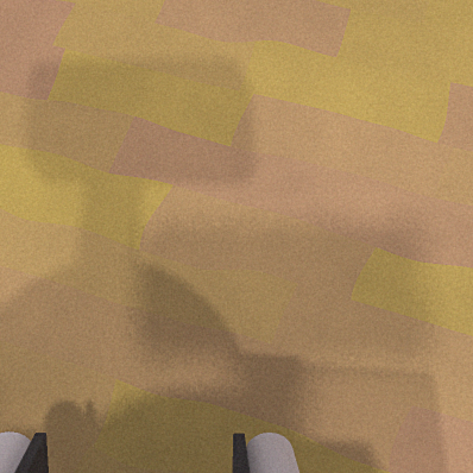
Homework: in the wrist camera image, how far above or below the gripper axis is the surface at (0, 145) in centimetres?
Move 5.3 cm up.
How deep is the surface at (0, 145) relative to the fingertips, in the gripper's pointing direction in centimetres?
It's 7.5 cm.
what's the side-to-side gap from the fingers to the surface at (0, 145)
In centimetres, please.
4.4 cm left.
